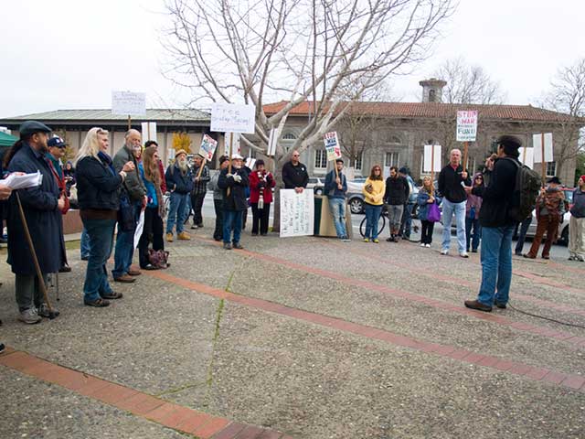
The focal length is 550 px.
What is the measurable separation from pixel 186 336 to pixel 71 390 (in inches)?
55.4

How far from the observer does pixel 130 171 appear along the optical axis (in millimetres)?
6539

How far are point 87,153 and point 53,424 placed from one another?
3.00 m

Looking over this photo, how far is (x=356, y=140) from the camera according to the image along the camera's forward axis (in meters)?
48.0

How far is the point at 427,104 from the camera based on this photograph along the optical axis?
171 feet

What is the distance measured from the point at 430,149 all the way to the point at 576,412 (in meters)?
11.3

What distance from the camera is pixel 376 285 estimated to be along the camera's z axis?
7629 millimetres

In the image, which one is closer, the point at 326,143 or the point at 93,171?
the point at 93,171

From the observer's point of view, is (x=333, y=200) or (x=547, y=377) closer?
(x=547, y=377)

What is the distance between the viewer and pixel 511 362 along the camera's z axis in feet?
15.8

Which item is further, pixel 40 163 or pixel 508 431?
pixel 40 163

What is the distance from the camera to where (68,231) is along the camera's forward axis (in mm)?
11070

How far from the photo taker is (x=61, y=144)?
6.69 m

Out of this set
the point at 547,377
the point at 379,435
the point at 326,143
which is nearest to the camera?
the point at 379,435

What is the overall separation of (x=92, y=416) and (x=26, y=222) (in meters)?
2.35

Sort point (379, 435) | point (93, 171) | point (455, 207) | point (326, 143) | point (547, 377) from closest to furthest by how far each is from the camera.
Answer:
point (379, 435)
point (547, 377)
point (93, 171)
point (455, 207)
point (326, 143)

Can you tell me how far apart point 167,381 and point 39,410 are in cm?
90

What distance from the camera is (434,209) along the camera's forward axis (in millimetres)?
12719

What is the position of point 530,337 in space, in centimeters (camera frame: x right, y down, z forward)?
(245, 121, 560)

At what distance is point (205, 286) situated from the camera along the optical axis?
7.03 m

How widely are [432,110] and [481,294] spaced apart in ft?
149

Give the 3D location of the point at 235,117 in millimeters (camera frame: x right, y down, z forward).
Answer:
(-1185, -2114, 11305)

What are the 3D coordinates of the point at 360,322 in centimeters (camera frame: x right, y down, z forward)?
(72, 109, 578)
